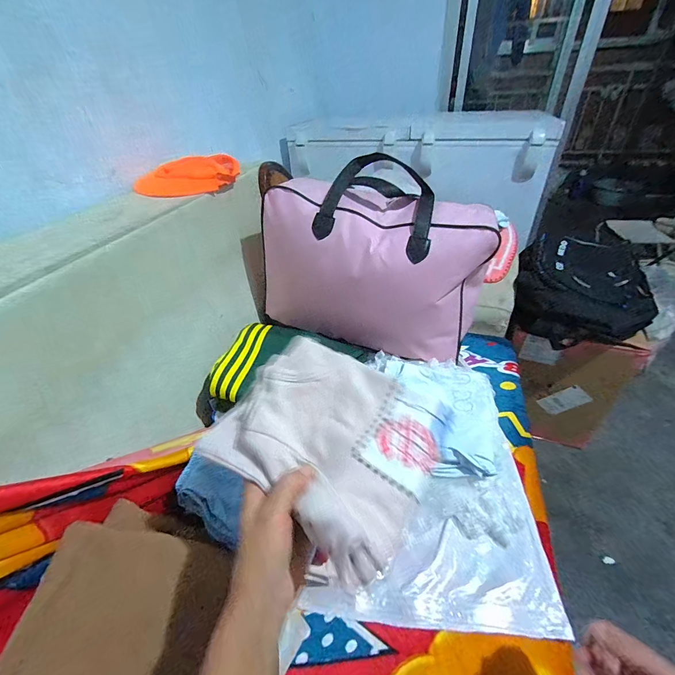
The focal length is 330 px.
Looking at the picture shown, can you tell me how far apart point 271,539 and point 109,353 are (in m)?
0.386

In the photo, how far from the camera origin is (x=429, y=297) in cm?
64.1

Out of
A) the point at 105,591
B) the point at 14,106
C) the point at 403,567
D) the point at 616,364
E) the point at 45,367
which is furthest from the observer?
the point at 616,364

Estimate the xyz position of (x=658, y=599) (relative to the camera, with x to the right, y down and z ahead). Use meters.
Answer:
(0.762, 0.624, 0.790)

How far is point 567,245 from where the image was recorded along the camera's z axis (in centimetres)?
106.7

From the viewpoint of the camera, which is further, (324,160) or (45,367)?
(324,160)

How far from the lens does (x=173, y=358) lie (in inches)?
23.70

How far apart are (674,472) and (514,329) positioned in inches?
28.29

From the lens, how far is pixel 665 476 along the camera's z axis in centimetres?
103.5

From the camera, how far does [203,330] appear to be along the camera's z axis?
680 mm

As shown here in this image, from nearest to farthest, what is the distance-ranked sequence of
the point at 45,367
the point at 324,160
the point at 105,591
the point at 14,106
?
the point at 105,591 → the point at 45,367 → the point at 14,106 → the point at 324,160

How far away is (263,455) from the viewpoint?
30.7 cm

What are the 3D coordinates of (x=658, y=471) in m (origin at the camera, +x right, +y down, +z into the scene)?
(1.012, 0.422, 1.049)

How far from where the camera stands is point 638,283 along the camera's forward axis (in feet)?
3.078

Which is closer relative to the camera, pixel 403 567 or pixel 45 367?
pixel 45 367

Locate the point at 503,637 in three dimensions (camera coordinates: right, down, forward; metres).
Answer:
(0.222, 0.403, 0.445)

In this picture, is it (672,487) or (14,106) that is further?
(672,487)

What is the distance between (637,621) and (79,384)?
1242 millimetres

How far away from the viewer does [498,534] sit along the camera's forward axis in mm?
530

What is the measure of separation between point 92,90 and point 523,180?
4.170 ft

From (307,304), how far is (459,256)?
317 mm

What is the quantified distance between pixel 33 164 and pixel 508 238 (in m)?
1.123

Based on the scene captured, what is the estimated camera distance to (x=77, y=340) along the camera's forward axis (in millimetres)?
449
